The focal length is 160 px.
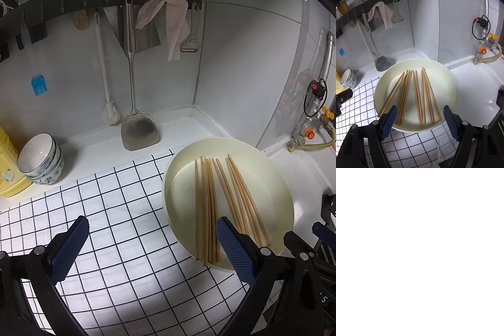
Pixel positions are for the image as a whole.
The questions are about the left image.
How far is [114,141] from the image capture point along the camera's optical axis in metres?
0.436

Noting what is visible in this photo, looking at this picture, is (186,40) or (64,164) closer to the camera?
(186,40)

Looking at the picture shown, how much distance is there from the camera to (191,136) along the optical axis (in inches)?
18.59

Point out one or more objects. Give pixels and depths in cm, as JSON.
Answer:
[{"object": "checked cloth", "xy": [106, 207], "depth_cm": 31.0}, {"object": "peeler", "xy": [190, 41], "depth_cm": 28.0}]

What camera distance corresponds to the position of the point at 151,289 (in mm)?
220

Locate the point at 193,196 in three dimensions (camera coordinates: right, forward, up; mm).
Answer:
(54, 320, -58)

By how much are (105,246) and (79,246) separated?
21.3 cm

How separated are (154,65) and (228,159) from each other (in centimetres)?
30.5

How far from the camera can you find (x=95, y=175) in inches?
13.26

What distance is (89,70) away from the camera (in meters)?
0.277

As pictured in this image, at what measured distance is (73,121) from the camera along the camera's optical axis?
34.9 centimetres

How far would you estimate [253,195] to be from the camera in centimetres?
33.0

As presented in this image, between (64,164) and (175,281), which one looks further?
(64,164)

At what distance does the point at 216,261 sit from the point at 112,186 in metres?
0.266

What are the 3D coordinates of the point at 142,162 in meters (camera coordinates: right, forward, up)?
(-0.059, 0.368, 0.012)

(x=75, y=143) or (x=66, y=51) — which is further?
(x=75, y=143)

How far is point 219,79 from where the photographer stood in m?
0.372

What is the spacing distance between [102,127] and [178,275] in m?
0.408
